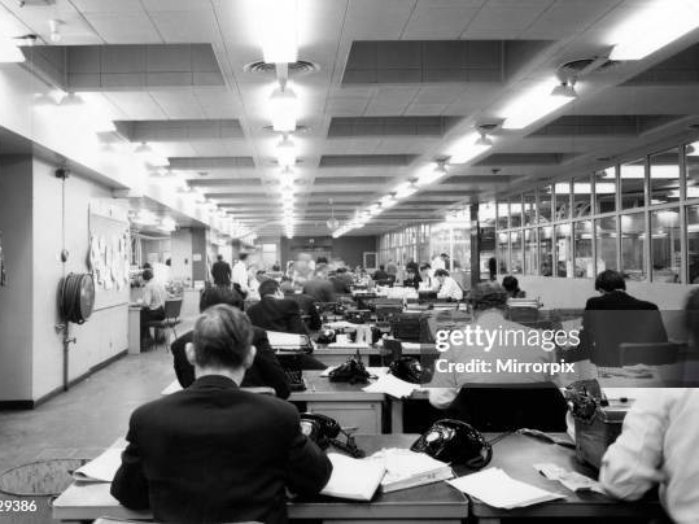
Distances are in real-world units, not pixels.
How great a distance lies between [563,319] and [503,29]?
456cm

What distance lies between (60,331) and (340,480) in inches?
223

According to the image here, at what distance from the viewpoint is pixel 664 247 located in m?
8.25

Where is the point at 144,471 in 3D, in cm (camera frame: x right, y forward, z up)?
(-59, 174, -60)

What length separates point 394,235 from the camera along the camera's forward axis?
2833 centimetres

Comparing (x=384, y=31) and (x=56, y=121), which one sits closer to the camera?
(x=384, y=31)

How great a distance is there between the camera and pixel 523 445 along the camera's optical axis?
2.51m

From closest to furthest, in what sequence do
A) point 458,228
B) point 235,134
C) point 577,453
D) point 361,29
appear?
1. point 577,453
2. point 361,29
3. point 235,134
4. point 458,228

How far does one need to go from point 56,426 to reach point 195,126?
4119mm

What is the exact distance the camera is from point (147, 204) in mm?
11020

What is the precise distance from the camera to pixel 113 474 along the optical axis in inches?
83.4

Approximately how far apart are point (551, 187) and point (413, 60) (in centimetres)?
761

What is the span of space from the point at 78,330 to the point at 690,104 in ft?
24.0

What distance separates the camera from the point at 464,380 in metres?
3.05

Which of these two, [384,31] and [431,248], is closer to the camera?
[384,31]

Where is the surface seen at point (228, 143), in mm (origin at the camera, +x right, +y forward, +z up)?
(-1611, 8077, 1585)

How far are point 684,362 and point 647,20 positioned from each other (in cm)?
322

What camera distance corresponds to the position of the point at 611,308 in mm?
5202

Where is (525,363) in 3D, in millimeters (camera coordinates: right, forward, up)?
(874, 2997, -505)

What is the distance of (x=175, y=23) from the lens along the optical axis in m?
4.18

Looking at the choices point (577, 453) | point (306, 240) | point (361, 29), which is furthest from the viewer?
point (306, 240)

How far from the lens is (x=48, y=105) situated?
578cm

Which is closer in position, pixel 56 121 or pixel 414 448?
pixel 414 448
